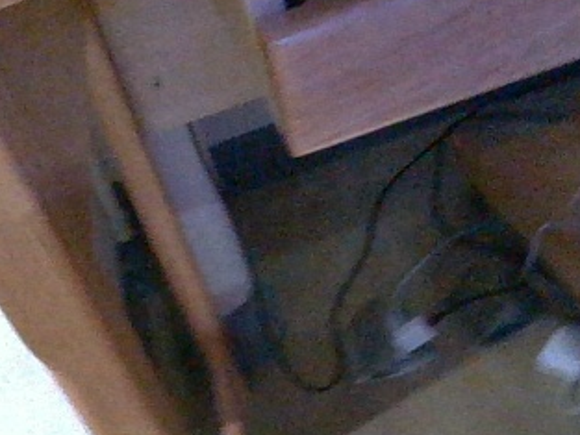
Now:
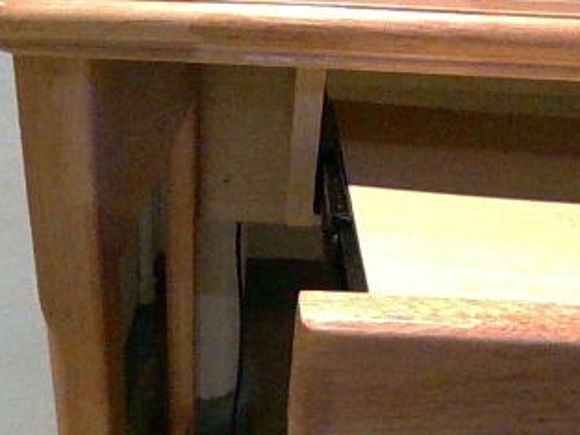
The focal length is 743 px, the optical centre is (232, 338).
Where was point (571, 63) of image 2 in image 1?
out of view
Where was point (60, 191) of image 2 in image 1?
out of view
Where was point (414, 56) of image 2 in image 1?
out of view
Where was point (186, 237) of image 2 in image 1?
[140, 163]
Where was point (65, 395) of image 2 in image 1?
[102, 427]
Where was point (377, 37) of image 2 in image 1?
out of view
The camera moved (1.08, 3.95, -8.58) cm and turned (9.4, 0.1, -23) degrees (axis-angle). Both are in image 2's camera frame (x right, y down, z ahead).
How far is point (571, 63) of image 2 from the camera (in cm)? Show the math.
Match in image 1: out of view, so can't triangulate
Depth ~ 30.9 cm
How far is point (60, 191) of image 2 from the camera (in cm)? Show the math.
Match in image 1: out of view, so can't triangulate
Depth ~ 37.4 cm
